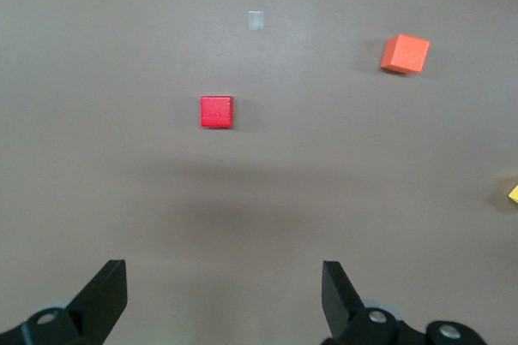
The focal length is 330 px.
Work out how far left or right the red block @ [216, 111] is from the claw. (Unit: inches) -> Probably 1.5 in to the left.
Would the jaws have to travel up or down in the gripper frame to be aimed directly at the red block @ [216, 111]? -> Shift up.
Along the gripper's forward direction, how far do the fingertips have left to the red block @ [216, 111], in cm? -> Close to 38.0 cm.
